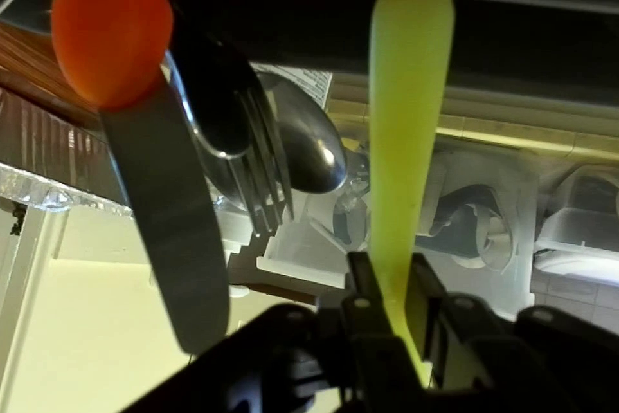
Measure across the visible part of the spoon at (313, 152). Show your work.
Physical span ≈ 4.8 cm
Edges: (291, 81), (326, 192)
Apparent span = sqrt((326 - 291)^2 + (192 - 81)^2) = 116 px
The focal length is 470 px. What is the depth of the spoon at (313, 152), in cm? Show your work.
Depth = focal length * physical span / apparent span = 470 * 4.8 / 116 = 19.4 cm
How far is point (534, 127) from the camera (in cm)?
70.9
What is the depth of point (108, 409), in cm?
77.8
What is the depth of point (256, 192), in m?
0.18
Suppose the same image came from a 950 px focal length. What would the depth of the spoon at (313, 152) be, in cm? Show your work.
Depth = focal length * physical span / apparent span = 950 * 4.8 / 116 = 39.3 cm
